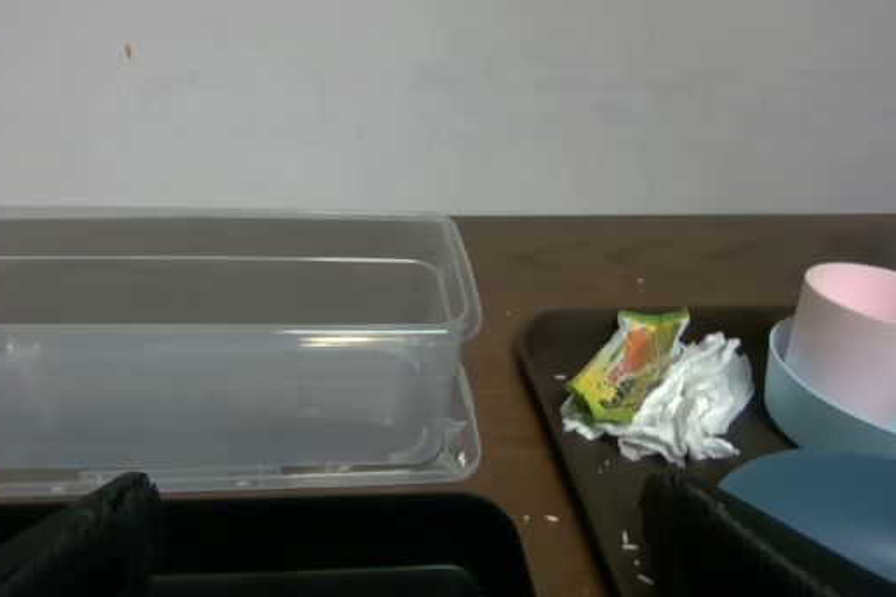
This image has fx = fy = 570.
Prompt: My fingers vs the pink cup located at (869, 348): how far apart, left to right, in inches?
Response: right by 10 in

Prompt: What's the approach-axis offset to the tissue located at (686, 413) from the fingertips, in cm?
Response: 19 cm

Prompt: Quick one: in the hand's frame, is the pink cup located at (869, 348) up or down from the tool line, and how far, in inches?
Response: down by 3 in

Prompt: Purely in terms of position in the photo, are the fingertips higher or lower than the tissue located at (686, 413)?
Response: lower

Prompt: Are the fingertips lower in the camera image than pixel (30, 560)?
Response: no

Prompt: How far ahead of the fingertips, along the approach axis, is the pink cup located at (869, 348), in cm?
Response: 18 cm

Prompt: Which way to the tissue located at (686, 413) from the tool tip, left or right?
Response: right

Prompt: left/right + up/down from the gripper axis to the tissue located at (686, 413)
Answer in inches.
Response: right by 7 in and down by 5 in

